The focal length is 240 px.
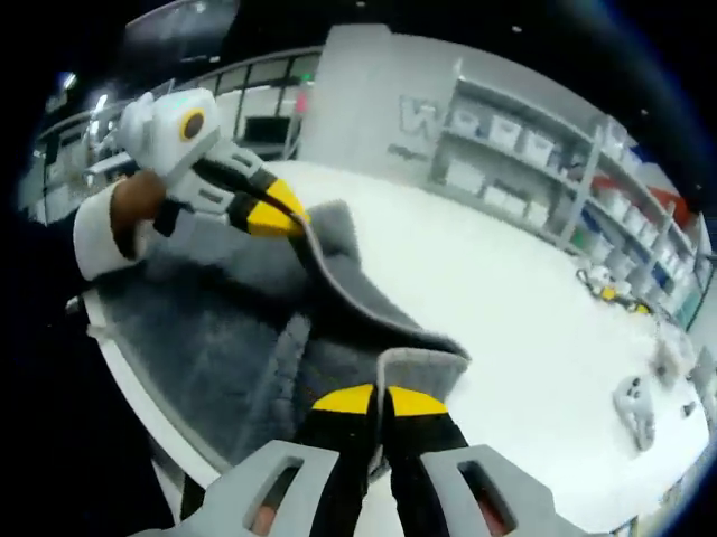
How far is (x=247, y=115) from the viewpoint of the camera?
9.839 feet

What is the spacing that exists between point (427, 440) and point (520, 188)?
2908 millimetres

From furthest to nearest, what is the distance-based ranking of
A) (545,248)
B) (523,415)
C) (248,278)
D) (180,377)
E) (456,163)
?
(456,163) > (545,248) > (248,278) > (523,415) > (180,377)

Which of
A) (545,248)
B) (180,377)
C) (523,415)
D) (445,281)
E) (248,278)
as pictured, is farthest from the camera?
(545,248)

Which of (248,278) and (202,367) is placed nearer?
(202,367)

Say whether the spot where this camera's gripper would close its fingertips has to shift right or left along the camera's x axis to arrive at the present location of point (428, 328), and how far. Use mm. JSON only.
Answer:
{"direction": "right", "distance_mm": 47}

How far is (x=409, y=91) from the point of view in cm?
208.6

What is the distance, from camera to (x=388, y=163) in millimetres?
2590

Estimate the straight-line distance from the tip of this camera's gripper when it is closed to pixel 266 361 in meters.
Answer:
0.098

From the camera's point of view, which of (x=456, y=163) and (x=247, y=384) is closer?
(x=247, y=384)

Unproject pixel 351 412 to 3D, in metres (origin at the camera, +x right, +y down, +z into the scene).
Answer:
(-0.008, 0.051, 0.080)

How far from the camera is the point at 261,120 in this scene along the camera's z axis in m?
2.670

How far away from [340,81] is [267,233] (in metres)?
2.950

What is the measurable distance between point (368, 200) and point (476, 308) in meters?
0.453

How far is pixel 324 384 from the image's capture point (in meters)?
0.157

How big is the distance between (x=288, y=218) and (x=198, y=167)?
0.105m

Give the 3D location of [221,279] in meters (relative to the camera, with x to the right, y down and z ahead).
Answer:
(-0.166, 0.001, 0.222)

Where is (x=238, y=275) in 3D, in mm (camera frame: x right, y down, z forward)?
(-148, -3, 231)

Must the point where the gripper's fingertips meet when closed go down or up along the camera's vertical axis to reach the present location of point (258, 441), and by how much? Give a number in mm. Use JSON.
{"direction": "down", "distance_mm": 43}

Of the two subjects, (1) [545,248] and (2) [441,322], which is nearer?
(2) [441,322]

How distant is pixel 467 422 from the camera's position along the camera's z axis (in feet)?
0.496

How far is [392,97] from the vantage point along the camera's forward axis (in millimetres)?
2168

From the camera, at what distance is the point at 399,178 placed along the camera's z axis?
2644 millimetres

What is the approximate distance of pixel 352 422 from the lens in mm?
73

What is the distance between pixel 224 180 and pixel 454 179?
2.346 meters

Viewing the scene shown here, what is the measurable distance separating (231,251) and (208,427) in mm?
222

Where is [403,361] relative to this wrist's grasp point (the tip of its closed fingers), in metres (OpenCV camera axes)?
(0.008, -0.003, 0.015)
